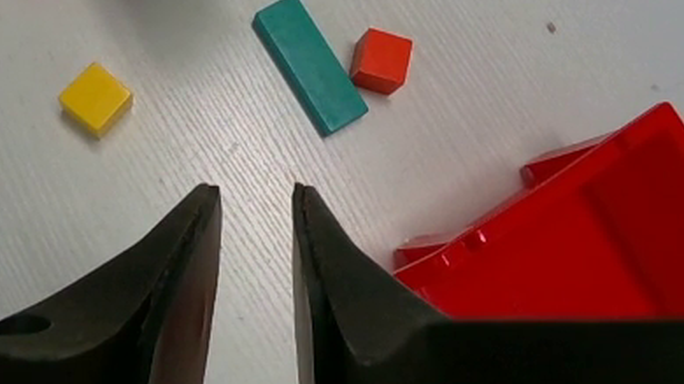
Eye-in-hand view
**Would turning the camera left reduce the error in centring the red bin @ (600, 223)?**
no

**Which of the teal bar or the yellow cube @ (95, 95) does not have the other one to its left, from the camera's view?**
the yellow cube

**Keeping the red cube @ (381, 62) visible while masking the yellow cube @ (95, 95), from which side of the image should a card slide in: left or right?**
left

